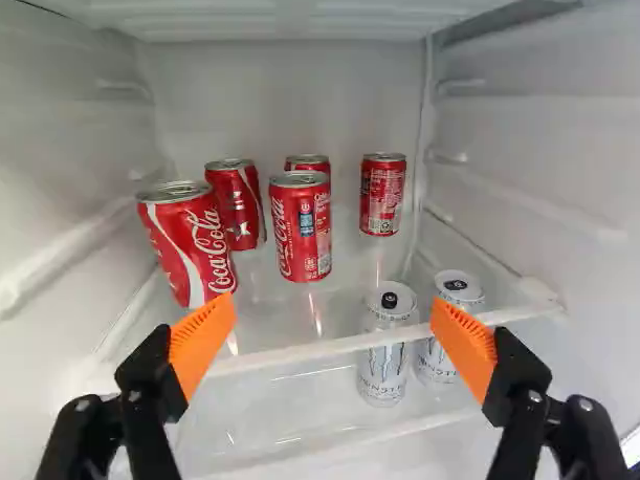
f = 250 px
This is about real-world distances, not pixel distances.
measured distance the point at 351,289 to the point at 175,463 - 41.8 centimetres
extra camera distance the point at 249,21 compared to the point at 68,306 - 4.9 centimetres
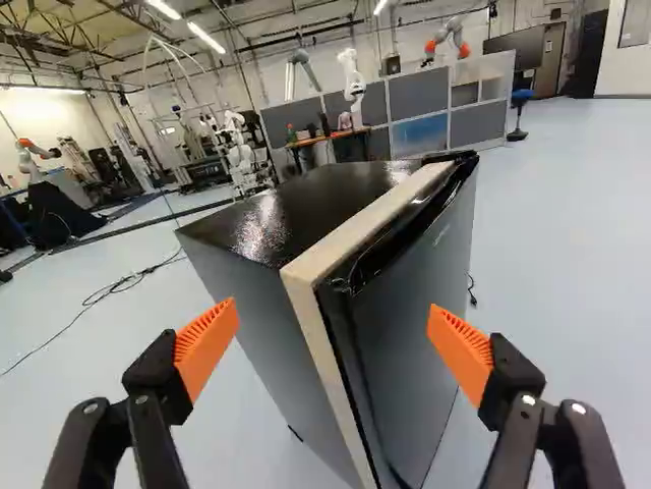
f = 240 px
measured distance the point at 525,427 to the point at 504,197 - 262.8 centimetres
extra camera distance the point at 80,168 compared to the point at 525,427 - 516.4 centimetres
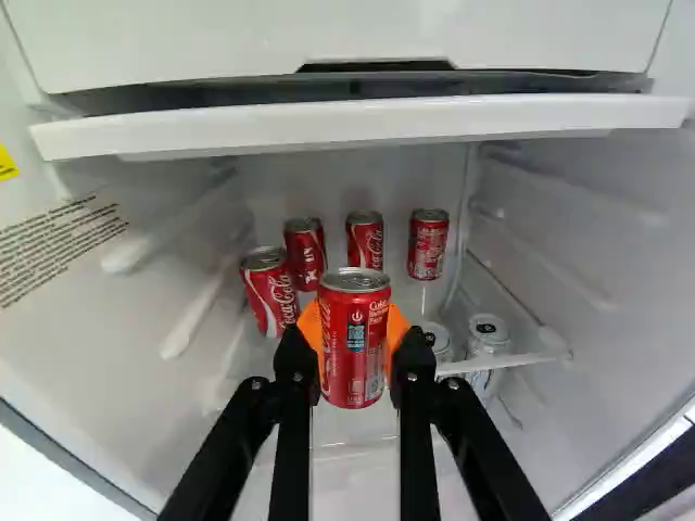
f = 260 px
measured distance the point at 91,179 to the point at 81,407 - 13.4 centimetres
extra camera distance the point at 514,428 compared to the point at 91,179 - 24.0 centimetres
